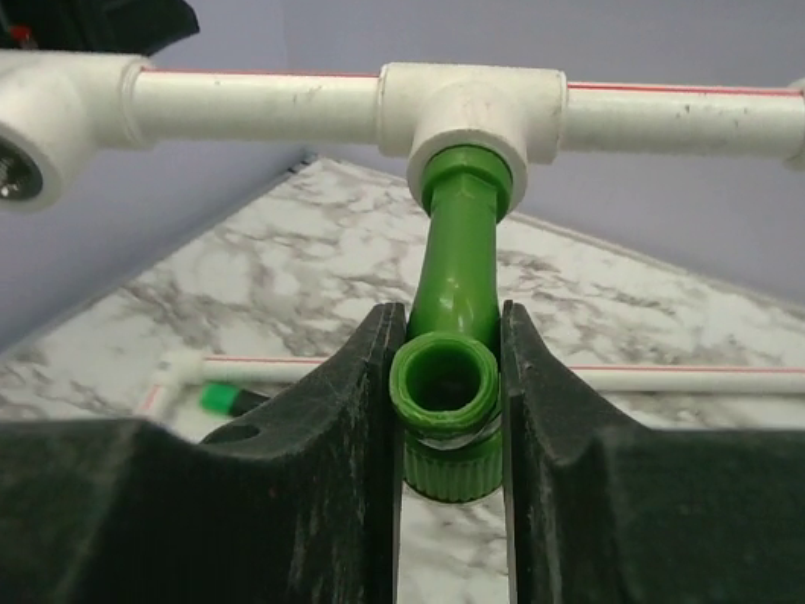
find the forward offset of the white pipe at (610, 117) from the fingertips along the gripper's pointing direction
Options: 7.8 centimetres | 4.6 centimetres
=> 7.8 centimetres
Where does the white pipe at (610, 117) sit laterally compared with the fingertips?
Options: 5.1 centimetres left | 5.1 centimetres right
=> 5.1 centimetres right
